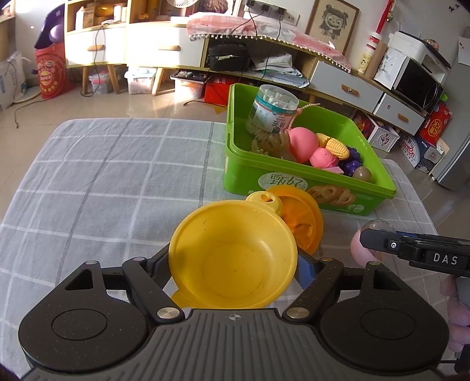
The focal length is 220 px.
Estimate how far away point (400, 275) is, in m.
0.244
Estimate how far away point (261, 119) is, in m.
0.320
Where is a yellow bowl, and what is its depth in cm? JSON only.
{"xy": [235, 258], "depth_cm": 14.1}
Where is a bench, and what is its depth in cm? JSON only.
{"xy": [103, 182], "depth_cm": 23.8}
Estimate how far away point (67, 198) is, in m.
0.210
